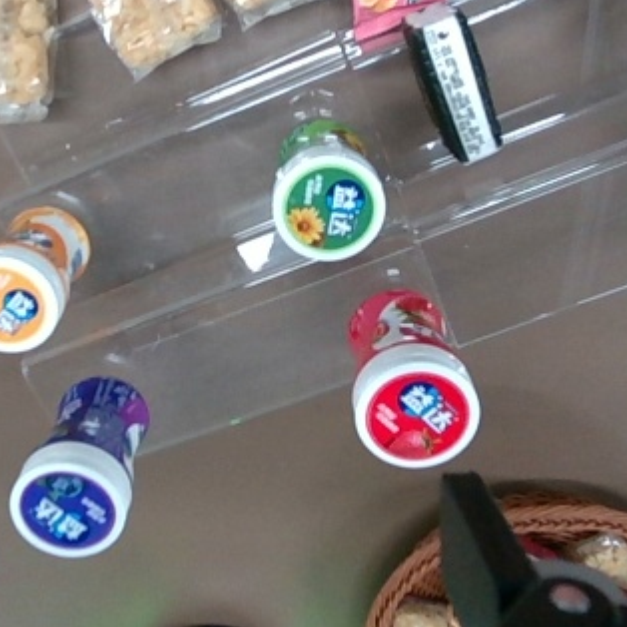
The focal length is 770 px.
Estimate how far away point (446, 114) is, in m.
0.386
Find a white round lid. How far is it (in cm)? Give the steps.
Position in the image: (72, 490)
Edge pixels: (10, 499), (130, 499)
Apparent span = 130 − 10 = 120 px
True span ≈ 5.5 cm
Depth = focal length × true span ÷ apparent span = 770 × 5.5 ÷ 120 = 35.3 cm
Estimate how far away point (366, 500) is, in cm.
62.4
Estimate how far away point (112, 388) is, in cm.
41.8
